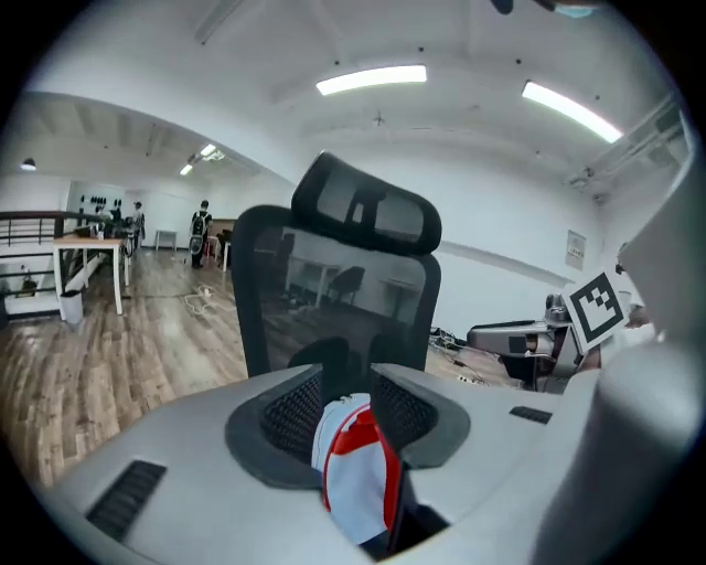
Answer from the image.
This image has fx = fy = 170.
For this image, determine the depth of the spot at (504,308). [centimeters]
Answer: ~199.0 cm.
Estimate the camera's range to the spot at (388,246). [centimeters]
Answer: ~38.8 cm.
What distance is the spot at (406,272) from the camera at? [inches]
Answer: ~16.3 in.
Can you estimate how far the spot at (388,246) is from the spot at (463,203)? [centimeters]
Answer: ~260.6 cm.
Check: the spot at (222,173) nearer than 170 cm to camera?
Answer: Nope.
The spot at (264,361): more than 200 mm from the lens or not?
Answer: Yep.
